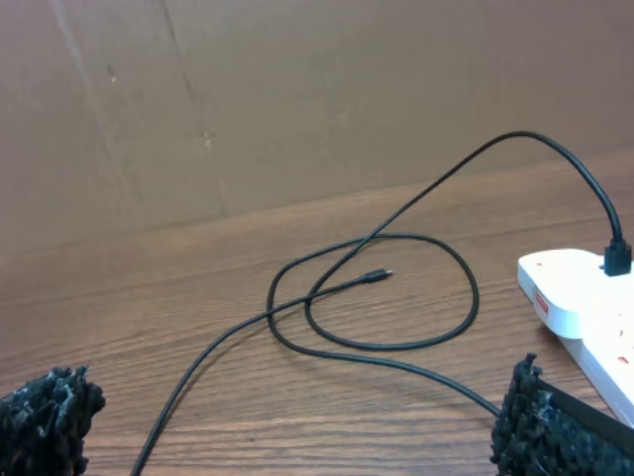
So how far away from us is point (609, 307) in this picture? around 0.274 m
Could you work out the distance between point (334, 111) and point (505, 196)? around 0.239 m
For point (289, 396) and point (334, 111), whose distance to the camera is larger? point (334, 111)
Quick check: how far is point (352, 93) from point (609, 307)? around 0.394 m
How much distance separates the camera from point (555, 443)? around 0.079 m
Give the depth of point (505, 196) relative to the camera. around 0.525 m
